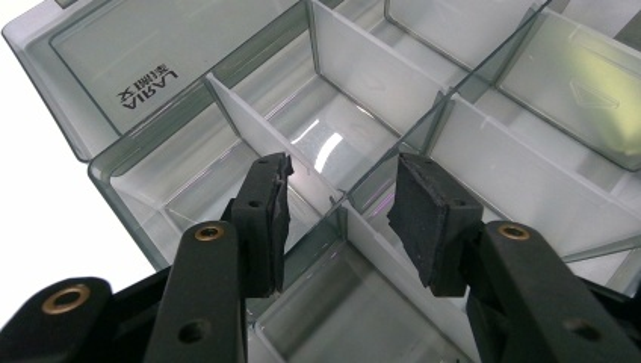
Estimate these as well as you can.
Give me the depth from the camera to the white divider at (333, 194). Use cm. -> approx. 8.9cm
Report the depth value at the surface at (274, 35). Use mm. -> approx. 122mm
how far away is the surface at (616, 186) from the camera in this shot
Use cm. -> approx. 12.8cm
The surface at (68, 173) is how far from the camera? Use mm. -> approx. 152mm
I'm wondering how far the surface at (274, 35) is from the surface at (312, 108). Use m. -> approx. 0.039m
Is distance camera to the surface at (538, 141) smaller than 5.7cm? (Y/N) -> N
